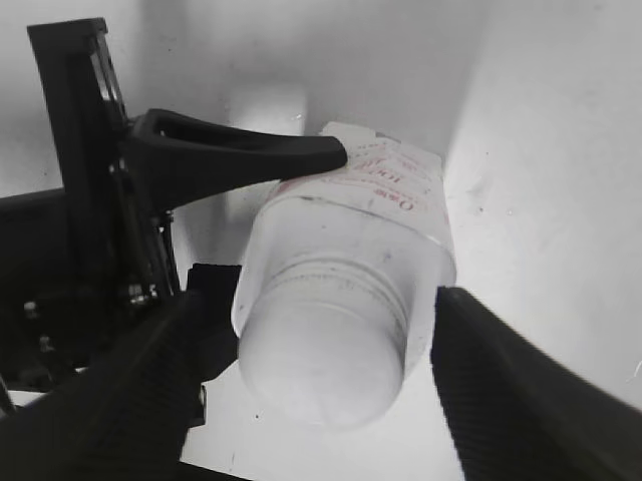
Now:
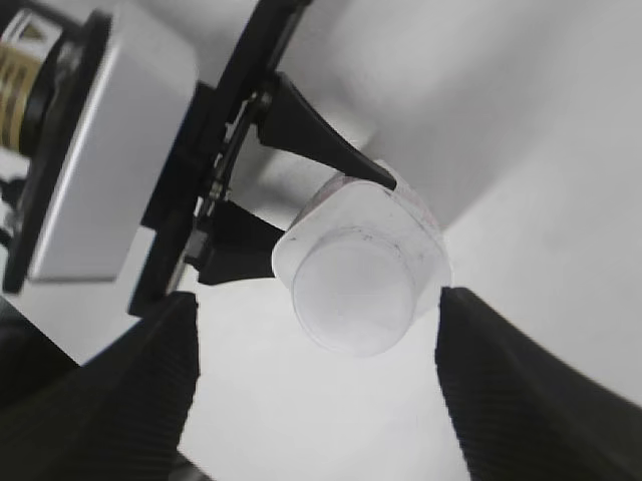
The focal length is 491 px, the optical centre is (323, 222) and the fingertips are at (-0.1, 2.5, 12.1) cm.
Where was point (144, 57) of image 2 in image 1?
out of view
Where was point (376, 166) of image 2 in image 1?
[315, 144]
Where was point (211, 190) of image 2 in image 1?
[131, 298]
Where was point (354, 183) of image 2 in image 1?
[265, 209]
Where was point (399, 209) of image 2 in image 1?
[332, 210]
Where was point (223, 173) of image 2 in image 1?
[135, 272]
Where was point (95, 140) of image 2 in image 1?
out of view
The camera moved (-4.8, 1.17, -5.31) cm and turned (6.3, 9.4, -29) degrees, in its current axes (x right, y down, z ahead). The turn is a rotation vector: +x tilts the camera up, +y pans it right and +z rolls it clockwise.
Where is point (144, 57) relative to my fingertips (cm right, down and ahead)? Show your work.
Same point in image 1: out of view, so can't triangulate
Depth by eye: about 11.4 cm
Right of the camera = (x - centre x) * depth / focal length = (144 - 323) * 11.4 / 491 = -4.2 cm
Down from the camera = (y - centre y) * depth / focal length = (57 - 222) * 11.4 / 491 = -3.8 cm
Offset = (right, down, depth) - fingertips = (-4.2, -3.8, 11.4) - (-0.1, 2.5, 12.1) = (-4.1, -6.3, -0.7) cm
Between the fingers? no
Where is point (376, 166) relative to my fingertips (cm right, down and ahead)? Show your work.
Same point in image 1: (315, 144)
Lens distortion: small
Without the rotation = (315, 144) rotated by (-6.3, -9.4, 29) degrees = (263, 182)
Parallax in x = 263 - 376 = -113 px
Pixels from centre = 263 - 323 = -60 px
Depth = (focal length * move right - pixels from centre * move ahead) / parallax = (491 * (-4.8) - (-60) * (-5.31)) / (-113) = (-2356.8 - 318.6) / (-113) = -2675.4 / (-113) = 23.7 cm
Right of the camera = (x - centre x) * depth / focal length = (376 - 323) * 23.7 / 491 = 2.6 cm
Down from the camera = (y - centre y) * depth / focal length = (166 - 222) * 23.7 / 491 = -2.7 cm
Offset = (right, down, depth) - fingertips = (2.6, -2.7, 23.7) - (-0.1, 2.5, 12.1) = (2.7, -5.2, 11.6) cm
Between the fingers? no
